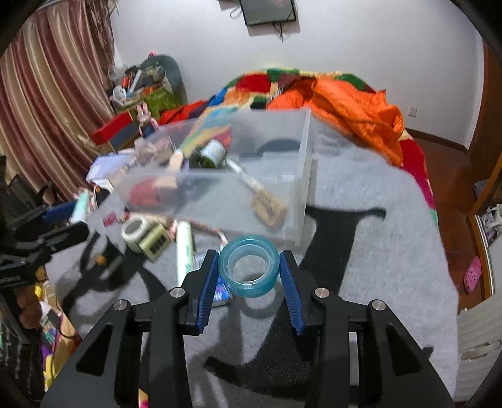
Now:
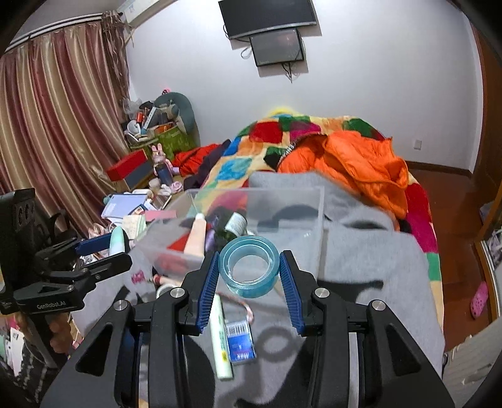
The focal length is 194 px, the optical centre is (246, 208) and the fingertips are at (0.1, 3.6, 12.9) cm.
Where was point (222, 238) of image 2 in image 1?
[198, 164]
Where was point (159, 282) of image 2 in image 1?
[129, 219]
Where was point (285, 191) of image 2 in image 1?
[269, 123]
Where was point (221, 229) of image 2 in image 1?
[197, 155]
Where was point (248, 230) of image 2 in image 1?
[228, 160]
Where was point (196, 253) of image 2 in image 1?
[168, 181]
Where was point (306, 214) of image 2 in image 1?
[292, 148]
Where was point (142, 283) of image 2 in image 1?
[114, 225]
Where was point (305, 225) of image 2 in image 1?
[292, 155]
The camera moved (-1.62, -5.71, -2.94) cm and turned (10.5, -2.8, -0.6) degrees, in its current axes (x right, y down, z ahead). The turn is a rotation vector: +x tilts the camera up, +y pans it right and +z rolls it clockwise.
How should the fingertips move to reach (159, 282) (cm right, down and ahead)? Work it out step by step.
In image 1: (129, 219)
Lens distortion: too large to triangulate
Depth ≈ 25.8 cm
Right of the camera ≈ -13.2 cm
Down from the camera ≈ 11.2 cm
From the fingertips = (right, down, depth) − fingertips = (-13.2, 11.2, 25.8) − (0.1, 3.6, 12.9) = (-13.3, 7.6, 12.9) cm
Is that point where the fingertips would close? no
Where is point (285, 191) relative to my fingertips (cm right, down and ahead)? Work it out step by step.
In image 1: (269, 123)
Lens distortion: too large to triangulate
Depth ≈ 29.5 cm
Right of the camera = (x − centre x) × depth / focal length = (285 − 246) × 29.5 / 194 = 5.9 cm
Down from the camera = (y − centre y) × depth / focal length = (191 − 208) × 29.5 / 194 = -2.6 cm
From the fingertips = (right, down, depth) − fingertips = (5.9, -2.6, 29.5) − (0.1, 3.6, 12.9) = (5.8, -6.2, 16.6) cm
Is that point where the fingertips would close? no
